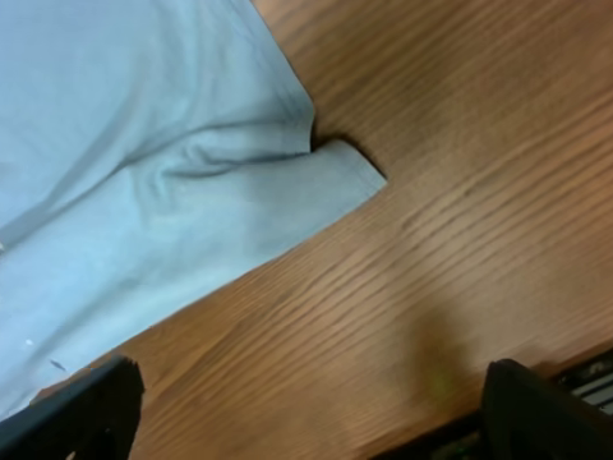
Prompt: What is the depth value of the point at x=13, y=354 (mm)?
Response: The distance from the camera to the point at x=13, y=354 is 340 mm.

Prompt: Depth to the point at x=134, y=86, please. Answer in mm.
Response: Measured from the camera, the point at x=134, y=86 is 237 mm away.

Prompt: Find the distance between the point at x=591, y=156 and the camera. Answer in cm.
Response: The point at x=591, y=156 has a depth from the camera of 25.4 cm.

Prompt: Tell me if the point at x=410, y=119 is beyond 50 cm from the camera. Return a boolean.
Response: false

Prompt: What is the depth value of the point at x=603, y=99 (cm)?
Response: From where the picture was taken, the point at x=603, y=99 is about 23.7 cm away.

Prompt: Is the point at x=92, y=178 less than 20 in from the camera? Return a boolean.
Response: true

